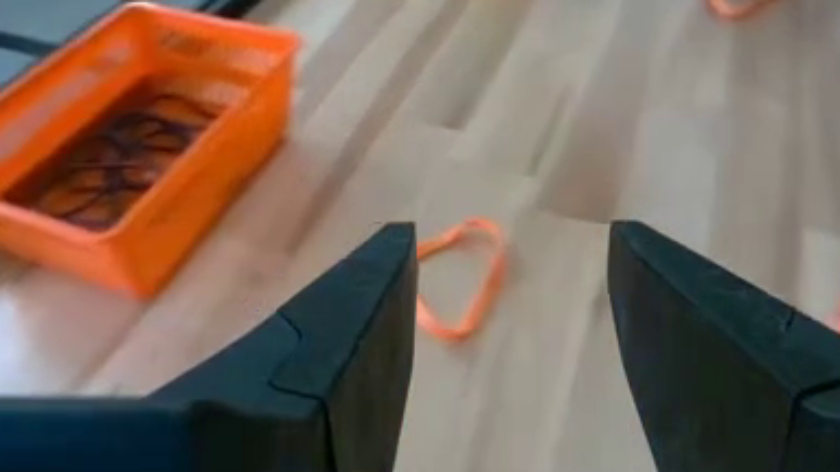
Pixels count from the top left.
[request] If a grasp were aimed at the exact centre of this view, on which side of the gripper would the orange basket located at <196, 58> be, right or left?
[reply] left
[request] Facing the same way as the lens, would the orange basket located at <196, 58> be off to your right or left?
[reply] left
